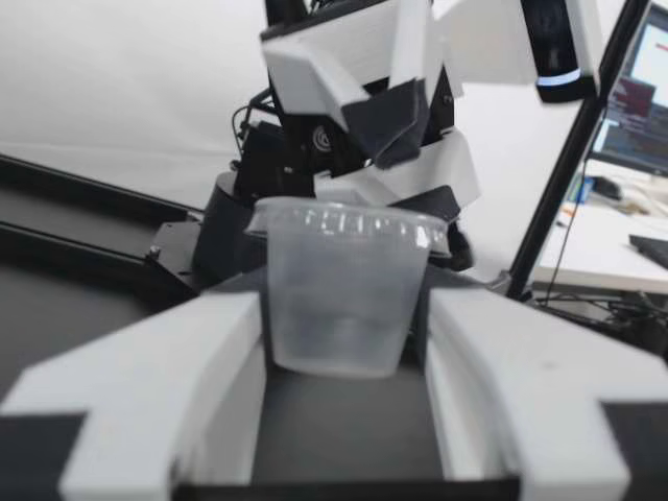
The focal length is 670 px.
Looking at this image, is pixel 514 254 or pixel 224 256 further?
pixel 514 254

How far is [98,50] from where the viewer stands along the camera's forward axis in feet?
2.462

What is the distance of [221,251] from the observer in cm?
52.0

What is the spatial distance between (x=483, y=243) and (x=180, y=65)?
0.416 m

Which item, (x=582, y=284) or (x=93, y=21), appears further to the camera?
(x=582, y=284)

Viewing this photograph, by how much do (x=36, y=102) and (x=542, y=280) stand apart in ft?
2.202

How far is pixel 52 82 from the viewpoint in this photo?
2.465 ft

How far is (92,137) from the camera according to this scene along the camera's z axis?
0.789 metres

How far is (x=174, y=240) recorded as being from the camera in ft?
1.857

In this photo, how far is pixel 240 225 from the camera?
1.673ft

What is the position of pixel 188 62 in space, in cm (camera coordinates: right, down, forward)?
(-19.6, -21.8, 78.5)

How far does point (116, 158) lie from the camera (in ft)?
2.641

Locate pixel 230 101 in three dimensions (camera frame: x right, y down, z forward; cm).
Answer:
(-15.4, -18.0, 82.4)

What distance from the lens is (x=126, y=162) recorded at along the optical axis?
2.655 ft

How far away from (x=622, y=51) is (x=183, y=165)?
20.40 inches

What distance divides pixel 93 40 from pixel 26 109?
0.110m

